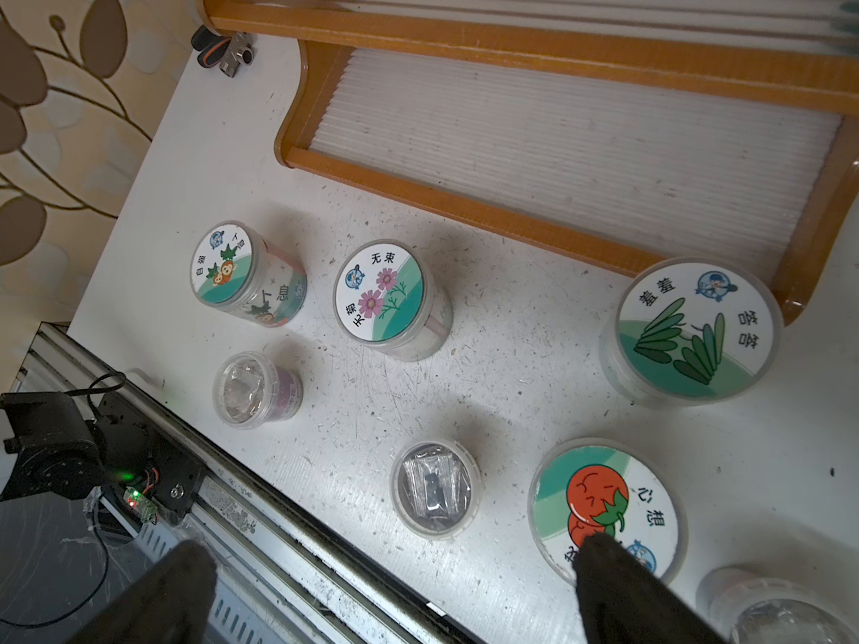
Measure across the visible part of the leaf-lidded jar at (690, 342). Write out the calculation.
True span ≈ 8.3 cm
Edges: (689, 404), (693, 258)
Span in pixels = sqrt((693 - 689)^2 + (404 - 258)^2) = 146 px
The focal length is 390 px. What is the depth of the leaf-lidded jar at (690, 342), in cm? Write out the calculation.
Distance from the camera = focal length * true span / span in pixels = 390 * 8.3 / 146 = 22.2 cm
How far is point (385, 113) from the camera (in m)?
0.45
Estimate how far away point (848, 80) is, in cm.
16.8
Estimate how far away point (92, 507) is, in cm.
50.1
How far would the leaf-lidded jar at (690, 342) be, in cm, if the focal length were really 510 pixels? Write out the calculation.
Distance from the camera = focal length * true span / span in pixels = 510 * 8.3 / 146 = 29.0 cm
